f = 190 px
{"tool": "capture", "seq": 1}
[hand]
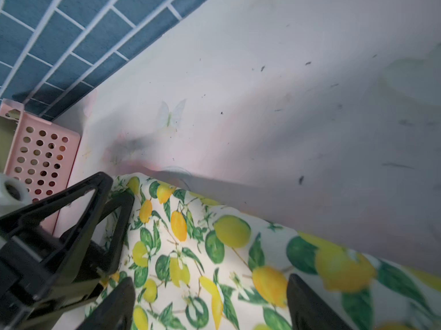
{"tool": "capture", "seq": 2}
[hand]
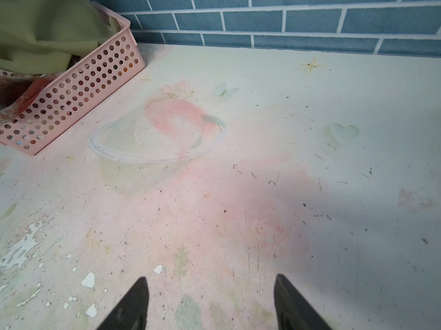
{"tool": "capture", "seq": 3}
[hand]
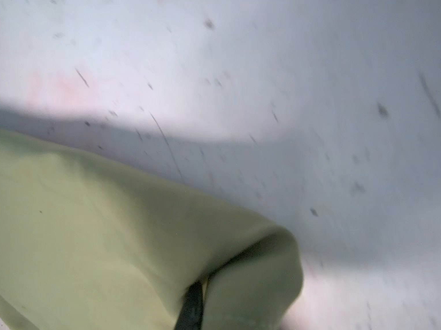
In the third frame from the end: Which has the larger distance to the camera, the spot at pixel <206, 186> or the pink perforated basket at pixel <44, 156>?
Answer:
The pink perforated basket at pixel <44, 156> sits farther back.
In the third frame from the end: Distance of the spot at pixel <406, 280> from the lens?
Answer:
3.3 inches or so.
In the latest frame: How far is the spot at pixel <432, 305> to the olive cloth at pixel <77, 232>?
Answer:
That's roughly 8.3 inches.
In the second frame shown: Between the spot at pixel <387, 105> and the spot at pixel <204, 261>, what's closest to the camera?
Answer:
Going with the spot at pixel <204, 261>.
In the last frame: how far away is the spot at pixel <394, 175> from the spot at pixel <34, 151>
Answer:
They're about 8.9 inches apart.
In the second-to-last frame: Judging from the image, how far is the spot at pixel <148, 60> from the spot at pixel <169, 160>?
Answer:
Somewhere around 11.4 inches.
